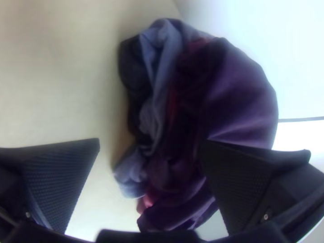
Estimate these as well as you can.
What's the z-distance of the spot at pixel (111, 11) from the camera? Give it in mm. No need to be exact.
Answer:
The depth is 152 millimeters.
Between the spot at pixel (230, 27) and the spot at pixel (203, 154), how far is it? Give it in mm. No need to be exact.
Answer:
My estimate is 425 millimeters.
Compute the depth of the spot at pixel (128, 53) in camera coordinates. Give it in mm. No need to be exact.
Answer:
The spot at pixel (128, 53) sits about 162 millimeters away.
between the spot at pixel (203, 154) and the spot at pixel (111, 152) which is further from camera
Answer:
The spot at pixel (111, 152) is more distant.
Range to the spot at pixel (230, 27)? Give it in mm. No need to be exact.
Answer:
The depth is 355 millimeters.
